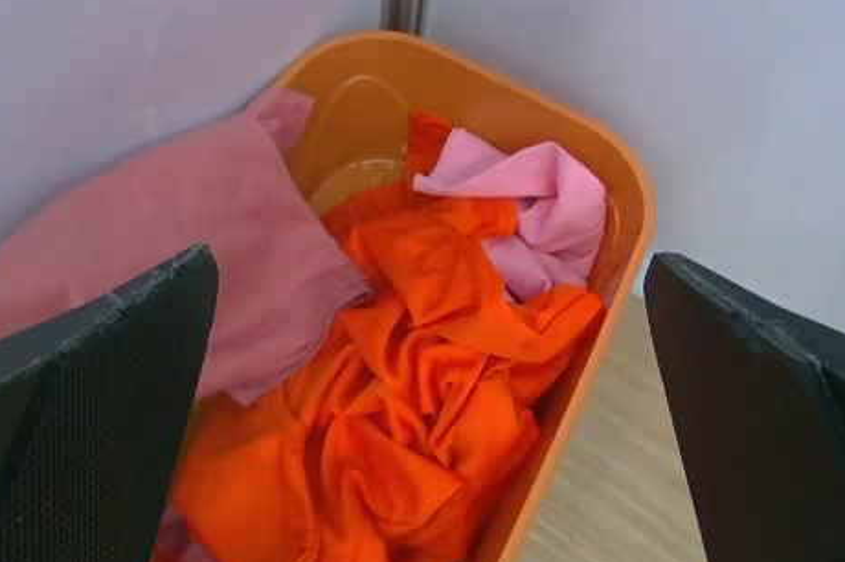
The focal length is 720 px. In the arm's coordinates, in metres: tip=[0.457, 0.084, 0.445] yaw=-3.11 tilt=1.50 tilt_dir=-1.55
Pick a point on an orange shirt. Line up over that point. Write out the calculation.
Orange shirt: pixel (417, 379)
Going straight down, the gripper lands at: (368, 529)
Error right in the picture ≈ 0.024 m
Error up in the picture ≈ 0.077 m
Picture right, in the arm's axes = (cos(yaw), sin(yaw)) = (cos(-3.11), sin(-3.11)) = (-1.000, -0.032)
Picture up, in the arm's axes = (-sin(yaw), cos(yaw)) = (0.032, -1.000)
Move = error right × picture right + error up × picture up = 0.024 × (-1.000, -0.032) + 0.077 × (0.032, -1.000) = (-0.022, -0.078) m
Goal = tip + move = (0.457, 0.084) + (-0.022, -0.078) = (0.435, 0.006) m
Length of the move = √((-0.022)² + (-0.078)²) = 0.081 m
Lined up to begin with (within 0.02 m)? 0.081 ≥ 0.02, so no
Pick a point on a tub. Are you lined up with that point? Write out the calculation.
Tub: pixel (379, 52)
Going straight down, the gripper lands at: (368, 529)
Error right in the picture ≈ -0.011 m
Error up in the picture ≈ 0.329 m
Picture right, in the arm's axes = (cos(yaw), sin(yaw)) = (cos(-3.11), sin(-3.11)) = (-1.000, -0.032)
Picture up, in the arm's axes = (-sin(yaw), cos(yaw)) = (0.032, -1.000)
Move = error right × picture right + error up × picture up = -0.011 × (-1.000, -0.032) + 0.329 × (0.032, -1.000) = (0.022, -0.329) m
Goal = tip + move = (0.457, 0.084) + (0.022, -0.329) = (0.479, -0.245) m
Length of the move = √(0.022² + (-0.329)²) = 0.330 m
Lined up (within 0.02 m)? 0.330 ≥ 0.02, so no
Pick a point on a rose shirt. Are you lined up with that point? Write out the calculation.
Rose shirt: pixel (215, 230)
Going straight down, the gripper lands at: (368, 529)
Error right in the picture ≈ -0.103 m
Error up in the picture ≈ 0.160 m
Picture right, in the arm's axes = (cos(yaw), sin(yaw)) = (cos(-3.11), sin(-3.11)) = (-1.000, -0.032)
Picture up, in the arm's axes = (-sin(yaw), cos(yaw)) = (0.032, -1.000)
Move = error right × picture right + error up × picture up = -0.103 × (-1.000, -0.032) + 0.160 × (0.032, -1.000) = (0.108, -0.157) m
Goal = tip + move = (0.457, 0.084) + (0.108, -0.157) = (0.565, -0.073) m
Length of the move = √(0.108² + (-0.157)²) = 0.191 m
Lined up (within 0.02 m)? 0.191 ≥ 0.02, so no
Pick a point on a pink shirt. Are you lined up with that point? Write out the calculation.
Pink shirt: pixel (528, 202)
Going straight down, the gripper lands at: (368, 529)
Error right in the picture ≈ 0.108 m
Error up in the picture ≈ 0.229 m
Picture right, in the arm's axes = (cos(yaw), sin(yaw)) = (cos(-3.11), sin(-3.11)) = (-1.000, -0.032)
Picture up, in the arm's axes = (-sin(yaw), cos(yaw)) = (0.032, -1.000)
Move = error right × picture right + error up × picture up = 0.108 × (-1.000, -0.032) + 0.229 × (0.032, -1.000) = (-0.101, -0.232) m
Goal = tip + move = (0.457, 0.084) + (-0.101, -0.232) = (0.356, -0.148) m
Length of the move = √((-0.101)² + (-0.232)²) = 0.253 m
Lined up (within 0.02 m)? 0.253 ≥ 0.02, so no
